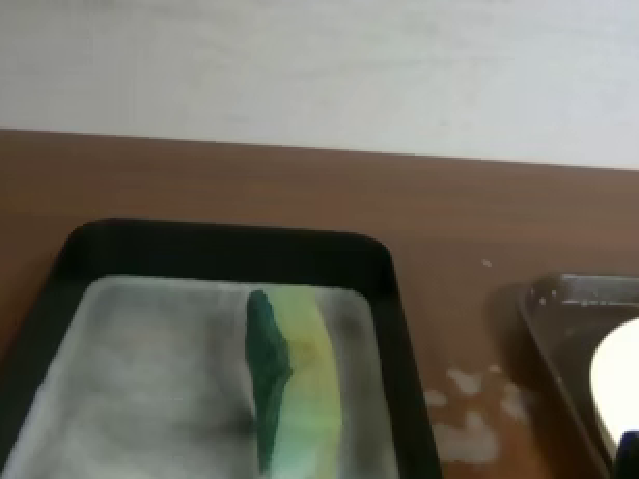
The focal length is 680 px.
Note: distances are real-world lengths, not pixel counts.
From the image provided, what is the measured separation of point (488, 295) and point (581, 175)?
0.24 m

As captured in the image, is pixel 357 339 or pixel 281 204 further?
pixel 281 204

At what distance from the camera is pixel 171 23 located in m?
0.56

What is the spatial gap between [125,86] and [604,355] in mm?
438

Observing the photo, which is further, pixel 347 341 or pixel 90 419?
pixel 347 341

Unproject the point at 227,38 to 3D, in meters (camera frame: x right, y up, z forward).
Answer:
(-0.079, 0.171, 0.567)

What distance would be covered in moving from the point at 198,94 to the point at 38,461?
1.248 ft

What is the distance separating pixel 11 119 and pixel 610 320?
516 millimetres

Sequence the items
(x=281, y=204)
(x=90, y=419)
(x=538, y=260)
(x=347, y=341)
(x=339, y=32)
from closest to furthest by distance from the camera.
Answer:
(x=90, y=419)
(x=347, y=341)
(x=538, y=260)
(x=281, y=204)
(x=339, y=32)

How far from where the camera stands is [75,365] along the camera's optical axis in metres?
0.34

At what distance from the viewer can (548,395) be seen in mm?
362

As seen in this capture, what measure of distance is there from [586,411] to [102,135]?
45.9 centimetres

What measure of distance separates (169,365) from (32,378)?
0.219ft

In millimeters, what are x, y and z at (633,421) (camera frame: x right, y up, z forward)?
(154, -90, 340)

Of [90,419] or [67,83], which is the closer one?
[90,419]

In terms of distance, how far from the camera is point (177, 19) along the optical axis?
0.56 metres

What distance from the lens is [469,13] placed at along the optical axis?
565 mm

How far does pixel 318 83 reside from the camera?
0.59 meters

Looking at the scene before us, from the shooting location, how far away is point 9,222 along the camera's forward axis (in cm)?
46.2

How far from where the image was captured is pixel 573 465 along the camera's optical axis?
321 mm

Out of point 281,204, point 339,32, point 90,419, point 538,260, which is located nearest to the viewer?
point 90,419

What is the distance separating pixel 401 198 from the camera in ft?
1.80

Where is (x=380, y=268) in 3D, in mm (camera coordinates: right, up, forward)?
(35, -17, 402)
